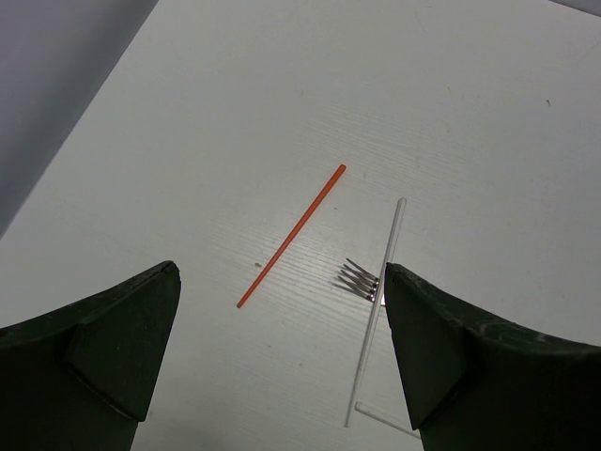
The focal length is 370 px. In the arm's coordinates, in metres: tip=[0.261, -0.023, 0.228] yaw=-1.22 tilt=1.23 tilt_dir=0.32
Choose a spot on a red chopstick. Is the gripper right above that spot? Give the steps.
Red chopstick: pixel (341, 169)
Spot straight below the gripper: (267, 322)
Offset right in the image ~ 0.075 m
Offset up in the image ~ 0.163 m
Image right, in the arm's axes = (cos(yaw), sin(yaw)) = (cos(-1.22), sin(-1.22)) = (0.344, -0.939)
Image up, in the arm's axes = (-sin(yaw), cos(yaw)) = (0.939, 0.344)
Move = offset right * image right + offset up * image up = 0.075 * (0.344, -0.939) + 0.163 * (0.939, 0.344) = (0.179, -0.014) m
Target = tip + move = (0.261, -0.023) + (0.179, -0.014) = (0.440, -0.037) m
Length of the move = sqrt(0.179**2 + (-0.014)**2) = 0.180 m
Lined up (within 0.02 m)? 0.180 >= 0.02, so no
